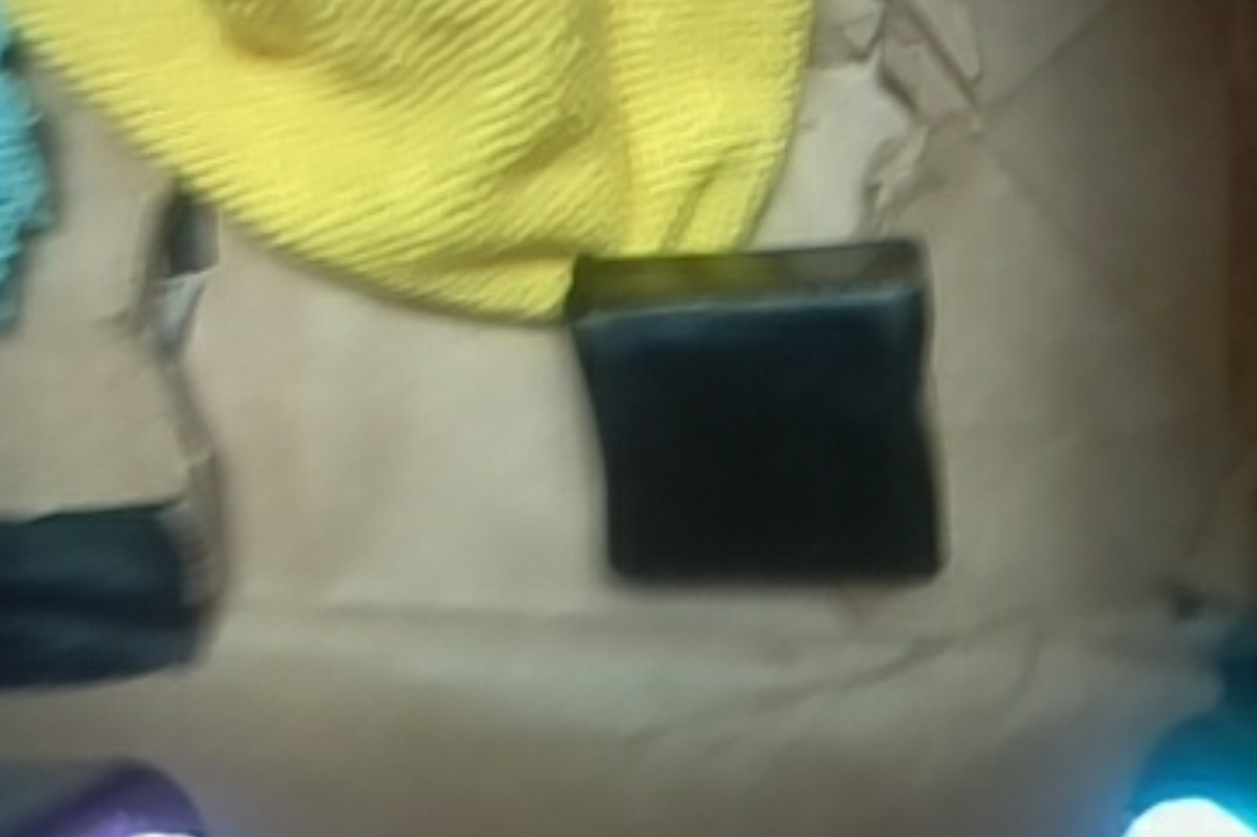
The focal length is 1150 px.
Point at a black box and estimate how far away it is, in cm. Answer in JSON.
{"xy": [758, 415], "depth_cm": 14.4}
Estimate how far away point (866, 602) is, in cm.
17.0
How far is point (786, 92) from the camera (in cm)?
15.6
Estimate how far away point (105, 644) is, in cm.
16.7
